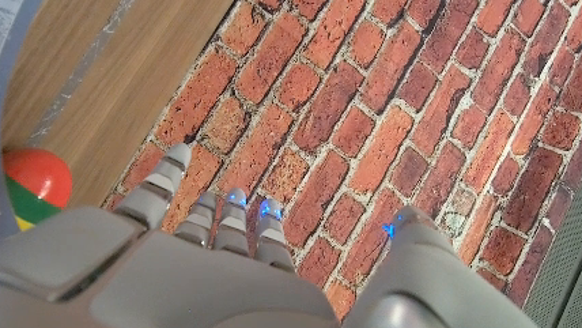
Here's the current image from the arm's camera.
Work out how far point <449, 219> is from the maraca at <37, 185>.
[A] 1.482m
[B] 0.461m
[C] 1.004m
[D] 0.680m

D

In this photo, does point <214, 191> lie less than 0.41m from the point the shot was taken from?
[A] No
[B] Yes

A

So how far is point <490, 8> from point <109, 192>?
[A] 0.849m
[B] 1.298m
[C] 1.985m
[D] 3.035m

A

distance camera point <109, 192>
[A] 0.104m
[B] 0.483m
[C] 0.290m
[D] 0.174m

B

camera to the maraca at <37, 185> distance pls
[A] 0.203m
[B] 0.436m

A

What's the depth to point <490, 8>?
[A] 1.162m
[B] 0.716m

B

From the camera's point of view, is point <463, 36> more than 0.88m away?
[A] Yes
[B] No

B

